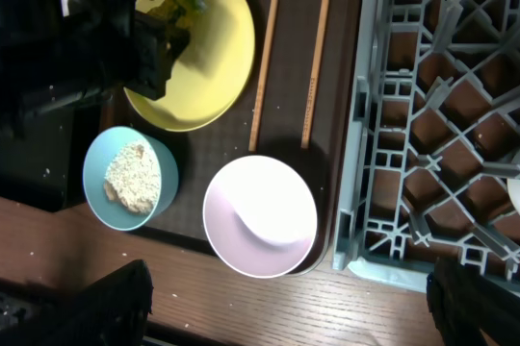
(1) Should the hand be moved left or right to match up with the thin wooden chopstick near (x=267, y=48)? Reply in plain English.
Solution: Pretty sure it's left.
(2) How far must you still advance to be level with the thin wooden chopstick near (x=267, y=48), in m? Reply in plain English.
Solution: About 0.292 m along the axis.
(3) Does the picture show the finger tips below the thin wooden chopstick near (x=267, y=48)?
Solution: Yes.
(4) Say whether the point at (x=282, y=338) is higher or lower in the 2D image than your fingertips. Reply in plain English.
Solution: The point at (x=282, y=338) is lower in the 2D image.
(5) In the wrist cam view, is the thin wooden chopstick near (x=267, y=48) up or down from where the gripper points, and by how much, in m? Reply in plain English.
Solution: Target offset 0.052 m up.
